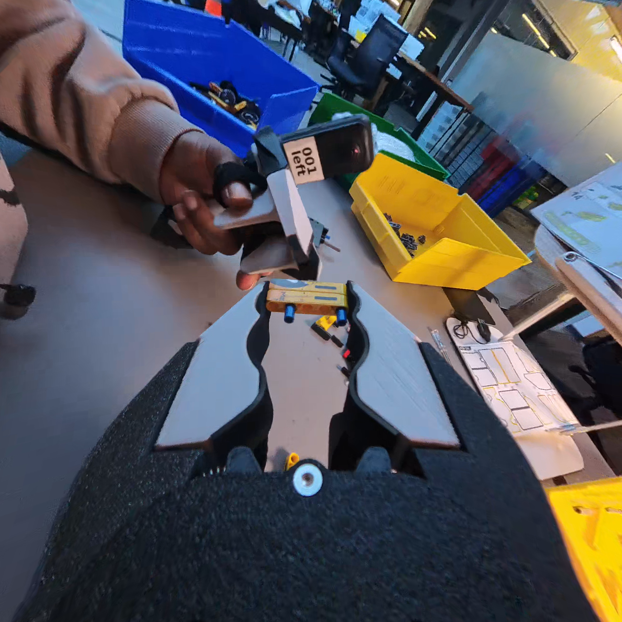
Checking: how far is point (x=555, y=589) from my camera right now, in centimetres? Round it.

4 cm.

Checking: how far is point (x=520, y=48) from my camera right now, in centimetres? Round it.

389 cm.

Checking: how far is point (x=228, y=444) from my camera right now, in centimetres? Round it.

6 cm.

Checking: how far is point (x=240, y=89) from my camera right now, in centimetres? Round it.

58 cm.

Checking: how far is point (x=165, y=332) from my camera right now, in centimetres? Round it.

21 cm.

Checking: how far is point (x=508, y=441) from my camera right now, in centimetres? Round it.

6 cm.

